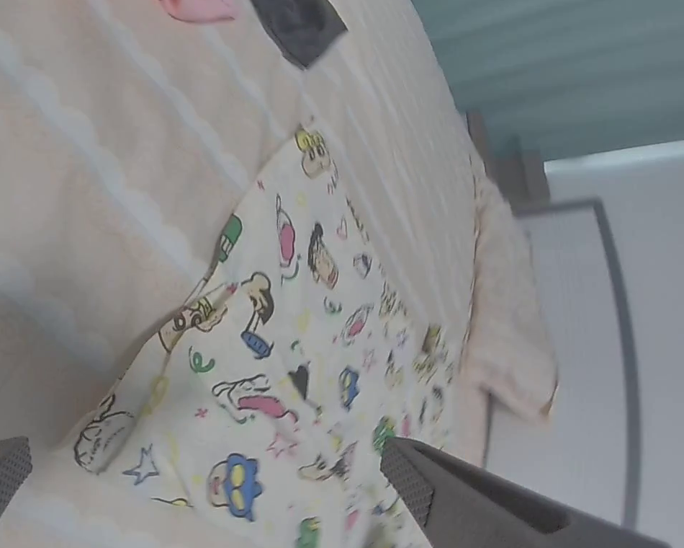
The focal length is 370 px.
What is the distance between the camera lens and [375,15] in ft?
2.067

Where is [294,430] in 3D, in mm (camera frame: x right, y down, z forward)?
(-27, 104, 241)

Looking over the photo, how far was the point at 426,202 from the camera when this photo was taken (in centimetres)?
68.8

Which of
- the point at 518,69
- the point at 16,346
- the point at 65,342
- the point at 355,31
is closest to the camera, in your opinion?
the point at 16,346

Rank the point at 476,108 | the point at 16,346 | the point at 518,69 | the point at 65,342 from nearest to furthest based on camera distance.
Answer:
the point at 16,346 → the point at 65,342 → the point at 518,69 → the point at 476,108

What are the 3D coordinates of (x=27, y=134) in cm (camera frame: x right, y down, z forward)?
(-14.0, -6.7, 12.4)

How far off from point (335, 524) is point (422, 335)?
12.85 inches

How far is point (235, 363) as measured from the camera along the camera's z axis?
21.3 cm

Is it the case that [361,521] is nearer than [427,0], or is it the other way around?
[361,521]

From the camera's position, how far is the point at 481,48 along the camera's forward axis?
137.8cm

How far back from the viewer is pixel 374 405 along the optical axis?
1.374 ft

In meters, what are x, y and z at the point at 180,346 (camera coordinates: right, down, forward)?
(-0.082, 0.039, 0.180)

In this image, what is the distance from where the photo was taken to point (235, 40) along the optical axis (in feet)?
0.880

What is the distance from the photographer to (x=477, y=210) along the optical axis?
1.125 meters

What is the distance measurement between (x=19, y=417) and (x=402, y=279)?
1.542 feet

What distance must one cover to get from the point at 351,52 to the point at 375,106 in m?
0.081

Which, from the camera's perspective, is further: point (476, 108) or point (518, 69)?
point (476, 108)

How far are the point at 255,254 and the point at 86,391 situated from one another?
0.144 m

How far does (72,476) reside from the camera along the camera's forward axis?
5.17 inches

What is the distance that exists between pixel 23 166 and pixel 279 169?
0.193 metres

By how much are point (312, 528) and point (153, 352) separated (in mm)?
227

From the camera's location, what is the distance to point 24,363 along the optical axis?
119 millimetres

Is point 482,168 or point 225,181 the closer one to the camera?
point 225,181
